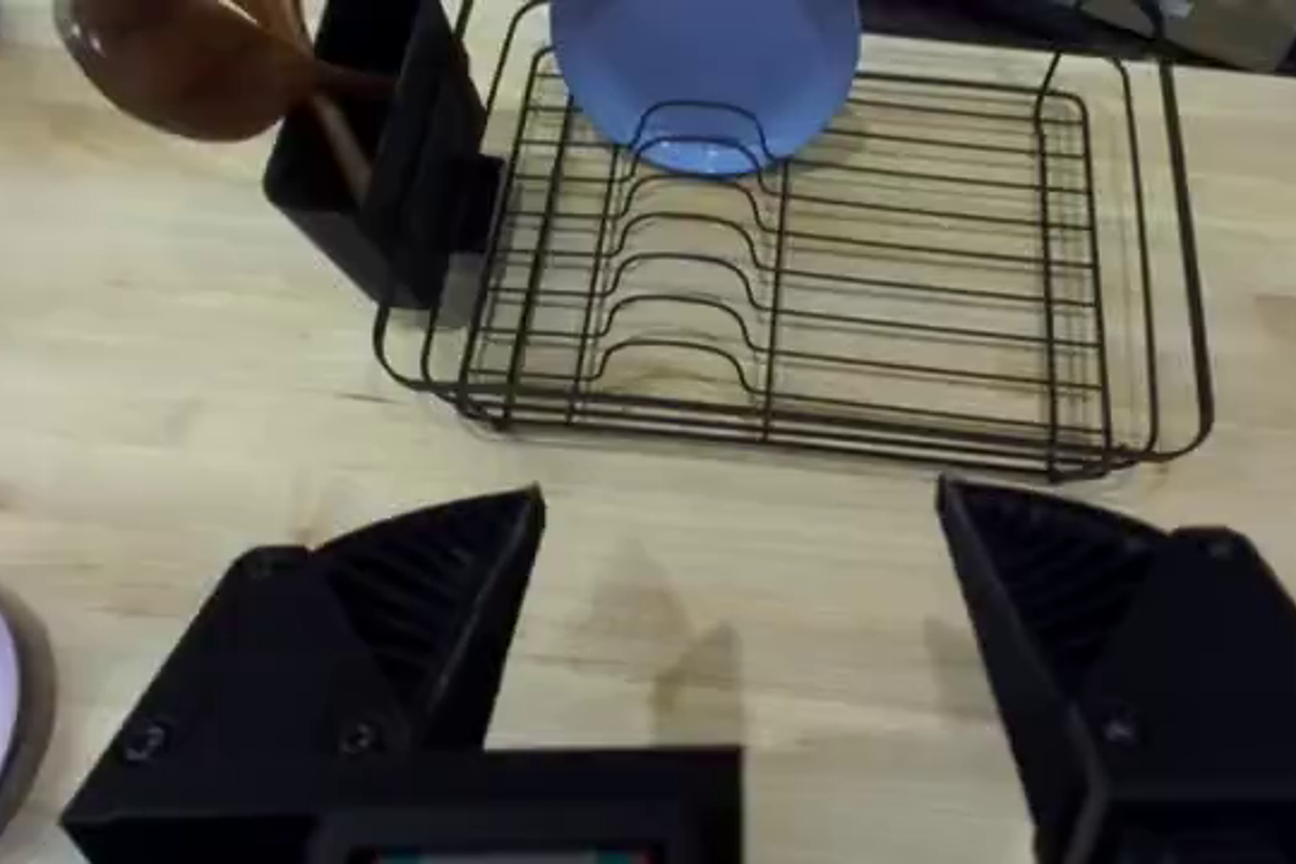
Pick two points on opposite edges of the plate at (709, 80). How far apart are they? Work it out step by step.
Real size ≈ 16.7 cm
Edges: (570, 87), (850, 87)
Size in pixels = 850 − 570 = 280 px
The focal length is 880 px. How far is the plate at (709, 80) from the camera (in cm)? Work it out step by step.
Depth = focal length × real size / size in pixels = 880 × 16.7 / 280 = 52.5 cm
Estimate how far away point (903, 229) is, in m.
0.558
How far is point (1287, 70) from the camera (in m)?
1.740
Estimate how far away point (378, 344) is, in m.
0.421
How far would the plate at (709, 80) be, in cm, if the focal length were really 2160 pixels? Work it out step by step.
Depth = focal length × real size / size in pixels = 2160 × 16.7 / 280 = 128.8 cm
